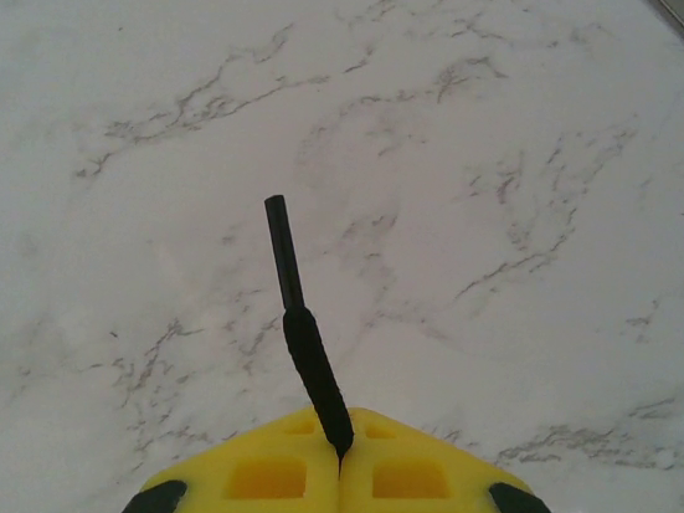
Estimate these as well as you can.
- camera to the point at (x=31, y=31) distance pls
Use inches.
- 7.4 in
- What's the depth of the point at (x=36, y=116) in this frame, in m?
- 0.183 m
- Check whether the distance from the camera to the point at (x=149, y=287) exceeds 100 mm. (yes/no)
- yes
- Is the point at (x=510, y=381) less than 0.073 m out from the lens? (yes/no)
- no
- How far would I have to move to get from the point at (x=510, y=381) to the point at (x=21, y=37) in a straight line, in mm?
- 223 mm
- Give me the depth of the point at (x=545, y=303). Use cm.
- 16.3 cm
